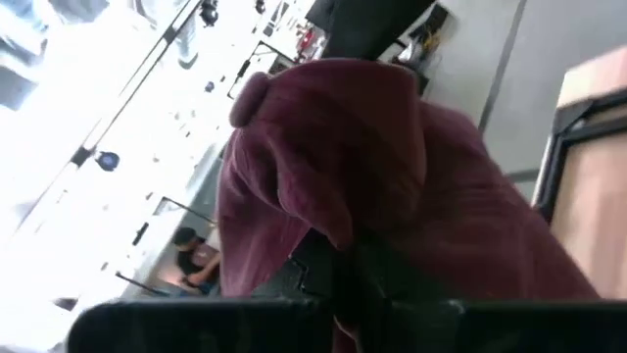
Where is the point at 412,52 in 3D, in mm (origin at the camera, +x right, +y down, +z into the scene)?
(1132, -1473, 3671)

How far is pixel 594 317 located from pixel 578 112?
0.651m

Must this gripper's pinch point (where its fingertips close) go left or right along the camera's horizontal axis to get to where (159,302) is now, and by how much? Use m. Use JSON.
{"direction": "left", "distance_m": 0.027}

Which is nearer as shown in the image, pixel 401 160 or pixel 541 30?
pixel 401 160

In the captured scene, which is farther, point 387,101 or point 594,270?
point 594,270

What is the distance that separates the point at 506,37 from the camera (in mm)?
2405

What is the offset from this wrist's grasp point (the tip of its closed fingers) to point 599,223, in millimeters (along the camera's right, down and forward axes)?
(386, 42, 329)

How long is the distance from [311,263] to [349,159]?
36 mm

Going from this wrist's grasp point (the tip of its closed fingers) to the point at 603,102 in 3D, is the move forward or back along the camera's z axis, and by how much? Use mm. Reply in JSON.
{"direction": "forward", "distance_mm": 389}

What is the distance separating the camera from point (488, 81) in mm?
2350

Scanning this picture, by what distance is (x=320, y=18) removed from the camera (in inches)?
139.52

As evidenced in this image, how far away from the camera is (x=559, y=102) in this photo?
1.912 ft

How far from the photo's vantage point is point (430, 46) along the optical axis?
3.708m

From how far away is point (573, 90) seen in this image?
56.8 centimetres

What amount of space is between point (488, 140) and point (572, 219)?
177.1cm

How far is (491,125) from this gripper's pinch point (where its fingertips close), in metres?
2.328

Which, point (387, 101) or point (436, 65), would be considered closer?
point (387, 101)

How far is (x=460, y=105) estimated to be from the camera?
2.552 meters

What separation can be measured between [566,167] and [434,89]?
9.374ft

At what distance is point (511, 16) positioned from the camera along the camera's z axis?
2.472 metres

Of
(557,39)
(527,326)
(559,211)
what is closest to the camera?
(527,326)

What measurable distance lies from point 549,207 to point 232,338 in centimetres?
60.5

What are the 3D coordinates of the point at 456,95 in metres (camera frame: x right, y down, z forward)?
(1.194, -0.711, 2.683)

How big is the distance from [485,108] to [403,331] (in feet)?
8.311

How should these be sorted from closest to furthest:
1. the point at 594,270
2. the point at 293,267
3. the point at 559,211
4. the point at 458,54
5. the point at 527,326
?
the point at 527,326 → the point at 293,267 → the point at 594,270 → the point at 559,211 → the point at 458,54

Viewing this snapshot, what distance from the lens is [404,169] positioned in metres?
0.098

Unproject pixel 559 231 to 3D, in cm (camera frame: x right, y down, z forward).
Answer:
(37.5, 8.1, 48.1)
